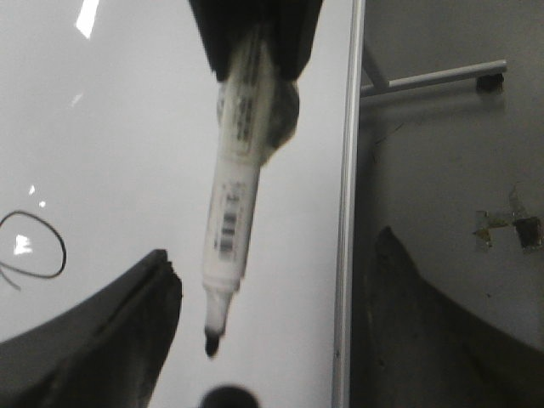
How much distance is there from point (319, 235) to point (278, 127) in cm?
27.2

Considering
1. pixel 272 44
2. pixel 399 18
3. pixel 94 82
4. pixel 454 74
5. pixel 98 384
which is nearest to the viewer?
pixel 98 384

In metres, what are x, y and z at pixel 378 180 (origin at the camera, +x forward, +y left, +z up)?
(1.199, -0.305, 0.013)

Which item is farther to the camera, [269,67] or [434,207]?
[434,207]

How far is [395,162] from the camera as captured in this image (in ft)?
3.910

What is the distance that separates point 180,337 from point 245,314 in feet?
0.183

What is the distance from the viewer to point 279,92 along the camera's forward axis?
13.4 centimetres

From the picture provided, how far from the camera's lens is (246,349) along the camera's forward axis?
345 millimetres

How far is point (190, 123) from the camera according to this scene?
14.28 inches

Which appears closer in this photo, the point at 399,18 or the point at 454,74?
the point at 454,74

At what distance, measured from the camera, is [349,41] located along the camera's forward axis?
477mm

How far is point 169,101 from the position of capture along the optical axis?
0.359 m

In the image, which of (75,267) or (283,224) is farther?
(283,224)

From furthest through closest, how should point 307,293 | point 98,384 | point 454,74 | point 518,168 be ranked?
point 454,74 → point 518,168 → point 307,293 → point 98,384

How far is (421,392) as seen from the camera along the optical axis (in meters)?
0.080

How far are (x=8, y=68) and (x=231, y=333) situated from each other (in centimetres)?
26.6

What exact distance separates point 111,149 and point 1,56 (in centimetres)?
10.2

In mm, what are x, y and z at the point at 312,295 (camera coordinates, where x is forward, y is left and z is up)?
(383, -36, -101)

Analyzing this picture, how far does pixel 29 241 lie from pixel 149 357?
0.245 metres

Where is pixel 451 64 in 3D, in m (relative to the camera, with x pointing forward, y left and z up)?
(1.197, -0.510, 0.345)

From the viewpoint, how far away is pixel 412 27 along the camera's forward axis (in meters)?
1.298

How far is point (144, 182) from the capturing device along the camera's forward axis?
1.102 ft

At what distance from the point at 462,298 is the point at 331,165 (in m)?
0.744
